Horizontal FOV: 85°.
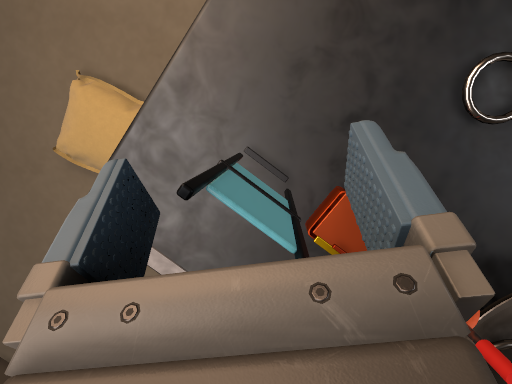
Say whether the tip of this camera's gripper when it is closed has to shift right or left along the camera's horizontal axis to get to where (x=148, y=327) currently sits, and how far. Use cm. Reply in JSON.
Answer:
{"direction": "left", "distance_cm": 1.7}

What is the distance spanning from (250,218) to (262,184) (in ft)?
0.404

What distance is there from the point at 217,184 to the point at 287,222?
0.236 feet

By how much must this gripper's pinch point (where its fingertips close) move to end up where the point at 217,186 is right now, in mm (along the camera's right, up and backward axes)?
(-20, -5, -59)

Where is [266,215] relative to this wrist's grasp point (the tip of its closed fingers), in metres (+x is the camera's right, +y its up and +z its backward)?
(0.014, -0.026, -0.077)

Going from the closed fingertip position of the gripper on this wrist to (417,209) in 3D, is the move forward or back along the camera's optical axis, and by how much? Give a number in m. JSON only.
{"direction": "back", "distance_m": 0.052}

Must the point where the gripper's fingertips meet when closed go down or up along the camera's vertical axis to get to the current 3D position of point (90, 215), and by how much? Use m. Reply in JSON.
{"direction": "down", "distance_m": 0.017}

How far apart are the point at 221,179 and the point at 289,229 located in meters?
0.065

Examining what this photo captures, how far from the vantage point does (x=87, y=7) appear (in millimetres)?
1211

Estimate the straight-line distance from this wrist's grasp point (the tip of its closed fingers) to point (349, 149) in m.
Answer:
0.048

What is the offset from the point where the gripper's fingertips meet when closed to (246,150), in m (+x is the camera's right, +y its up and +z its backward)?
(-0.011, 0.066, -0.377)

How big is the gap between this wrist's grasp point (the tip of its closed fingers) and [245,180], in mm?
131

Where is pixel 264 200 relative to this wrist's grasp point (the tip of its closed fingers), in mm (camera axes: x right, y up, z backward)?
(14, -16, -115)

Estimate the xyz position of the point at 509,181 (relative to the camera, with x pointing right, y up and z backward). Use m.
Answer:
(0.449, 0.019, -0.498)

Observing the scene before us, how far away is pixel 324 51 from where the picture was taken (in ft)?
1.556

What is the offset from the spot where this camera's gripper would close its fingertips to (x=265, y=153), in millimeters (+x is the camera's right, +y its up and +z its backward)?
(24, 62, -385)

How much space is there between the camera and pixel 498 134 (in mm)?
483

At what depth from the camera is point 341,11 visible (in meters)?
0.460

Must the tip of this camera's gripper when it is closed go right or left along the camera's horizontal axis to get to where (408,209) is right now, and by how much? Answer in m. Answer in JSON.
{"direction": "right", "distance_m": 0.049}

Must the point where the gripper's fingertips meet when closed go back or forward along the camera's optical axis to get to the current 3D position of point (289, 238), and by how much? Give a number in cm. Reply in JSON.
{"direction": "forward", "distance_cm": 6.5}
